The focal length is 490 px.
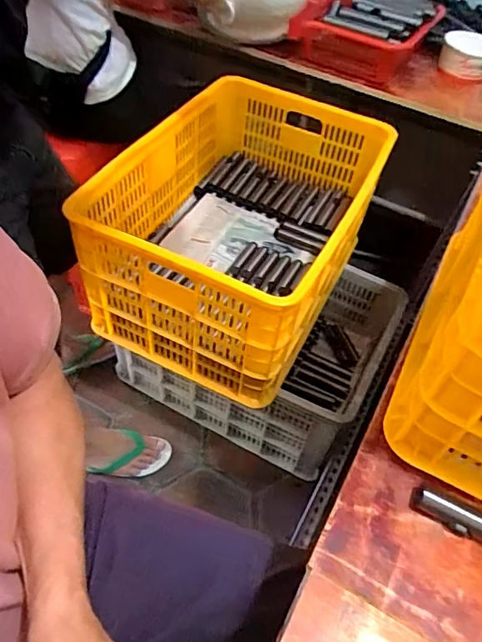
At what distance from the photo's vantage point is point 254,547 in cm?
59.1

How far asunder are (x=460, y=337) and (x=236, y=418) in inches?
31.14

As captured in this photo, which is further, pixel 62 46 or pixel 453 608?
pixel 62 46

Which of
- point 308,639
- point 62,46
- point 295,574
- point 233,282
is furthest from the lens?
point 62,46

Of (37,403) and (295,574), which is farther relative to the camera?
(295,574)

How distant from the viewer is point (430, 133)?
1078 mm

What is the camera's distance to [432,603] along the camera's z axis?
1.452ft

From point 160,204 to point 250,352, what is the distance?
0.428 m

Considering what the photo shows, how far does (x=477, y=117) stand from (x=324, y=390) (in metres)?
0.663

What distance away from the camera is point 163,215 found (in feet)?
3.570

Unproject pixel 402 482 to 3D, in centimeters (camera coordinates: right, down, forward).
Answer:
(16.8, 16.8, 51.4)

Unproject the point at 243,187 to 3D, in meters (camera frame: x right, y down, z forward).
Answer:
(0.007, -0.317, 1.168)

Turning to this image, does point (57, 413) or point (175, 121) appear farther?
point (175, 121)

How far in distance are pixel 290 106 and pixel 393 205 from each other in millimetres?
355

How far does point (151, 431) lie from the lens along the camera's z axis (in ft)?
4.045

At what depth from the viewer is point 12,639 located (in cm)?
38.5

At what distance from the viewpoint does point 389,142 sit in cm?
107.2

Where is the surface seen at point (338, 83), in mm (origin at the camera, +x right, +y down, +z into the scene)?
(220, -532, 1106)

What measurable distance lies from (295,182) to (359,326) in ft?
1.340

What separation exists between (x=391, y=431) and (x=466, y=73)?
3.108 feet

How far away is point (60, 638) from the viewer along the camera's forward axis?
0.313 metres

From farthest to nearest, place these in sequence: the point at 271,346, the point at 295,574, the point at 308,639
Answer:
1. the point at 271,346
2. the point at 295,574
3. the point at 308,639

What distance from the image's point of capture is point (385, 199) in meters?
1.244
